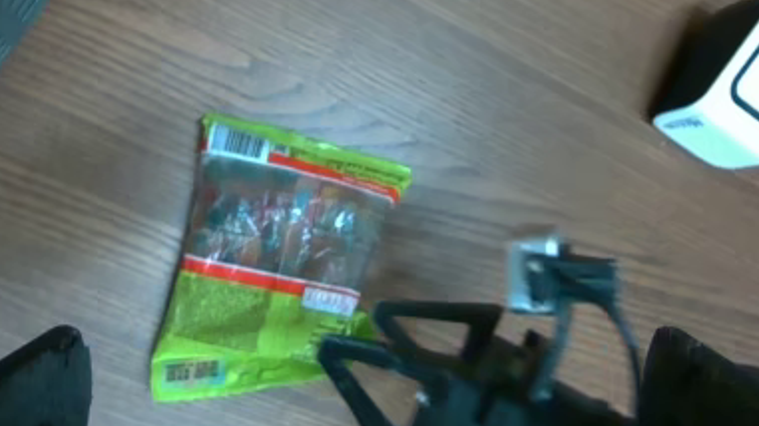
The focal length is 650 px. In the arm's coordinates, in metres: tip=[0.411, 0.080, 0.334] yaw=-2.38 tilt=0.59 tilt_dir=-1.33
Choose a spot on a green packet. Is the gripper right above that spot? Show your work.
Green packet: pixel (297, 196)
Going straight down, the gripper lands at: (181, 209)
Offset right in the image ≈ 0.068 m
Offset up in the image ≈ 0.010 m
Image right, in the arm's axes = (cos(yaw), sin(yaw)) = (cos(-2.38), sin(-2.38)) = (-0.724, -0.690)
Image up, in the arm's axes = (-sin(yaw), cos(yaw)) = (0.690, -0.724)
Move = offset right · image right + offset up · image up = 0.068 · (-0.724, -0.690) + 0.010 · (0.690, -0.724) = (-0.042, -0.054) m
Target = tip + move = (0.411, 0.080) + (-0.042, -0.054) = (0.369, 0.026) m
Length of the move = √((-0.042)² + (-0.054)²) = 0.068 m
Lined up (within 0.02 m)? 0.068 ≥ 0.02, so no
